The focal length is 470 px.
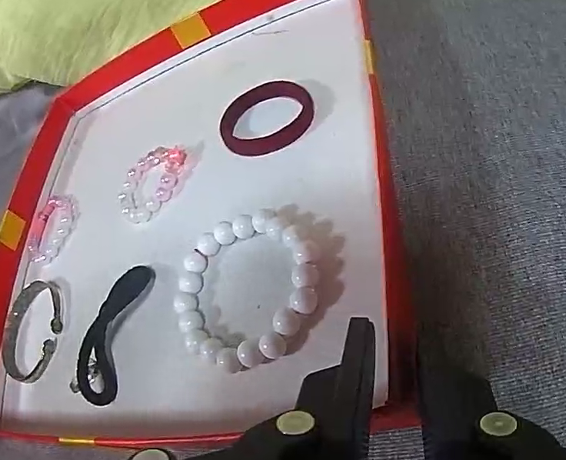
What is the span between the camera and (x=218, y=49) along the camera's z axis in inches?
12.12

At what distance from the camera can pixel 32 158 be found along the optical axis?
12.93 inches

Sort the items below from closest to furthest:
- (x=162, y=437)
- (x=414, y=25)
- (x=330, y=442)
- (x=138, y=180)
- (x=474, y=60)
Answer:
(x=330, y=442), (x=162, y=437), (x=474, y=60), (x=414, y=25), (x=138, y=180)

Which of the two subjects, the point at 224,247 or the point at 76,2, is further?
the point at 76,2

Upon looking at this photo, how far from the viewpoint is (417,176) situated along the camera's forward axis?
0.180 m

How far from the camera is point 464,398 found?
0.083 meters

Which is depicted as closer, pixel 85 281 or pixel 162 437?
pixel 162 437

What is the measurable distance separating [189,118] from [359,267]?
16.0 cm

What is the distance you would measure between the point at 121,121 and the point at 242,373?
8.89 inches

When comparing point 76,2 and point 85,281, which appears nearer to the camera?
point 85,281

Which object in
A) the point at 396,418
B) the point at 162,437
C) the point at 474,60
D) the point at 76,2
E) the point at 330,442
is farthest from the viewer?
the point at 76,2

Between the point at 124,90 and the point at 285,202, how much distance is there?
0.214 metres

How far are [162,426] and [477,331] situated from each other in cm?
12.7

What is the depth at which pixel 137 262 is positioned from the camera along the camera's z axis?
232mm

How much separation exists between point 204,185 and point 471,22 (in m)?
0.162

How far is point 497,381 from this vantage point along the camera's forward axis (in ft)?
0.416

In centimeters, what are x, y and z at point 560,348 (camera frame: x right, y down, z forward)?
(8.0, 3.7, 11.9)

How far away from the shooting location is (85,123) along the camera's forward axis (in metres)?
0.357

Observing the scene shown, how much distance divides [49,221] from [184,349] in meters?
0.178

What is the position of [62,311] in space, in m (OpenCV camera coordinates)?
(-0.128, 0.046, 0.248)

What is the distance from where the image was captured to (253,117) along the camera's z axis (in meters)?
0.243

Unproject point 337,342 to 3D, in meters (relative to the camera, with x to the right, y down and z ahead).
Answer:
(0.018, 0.038, 0.156)

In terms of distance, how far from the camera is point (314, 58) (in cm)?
24.8
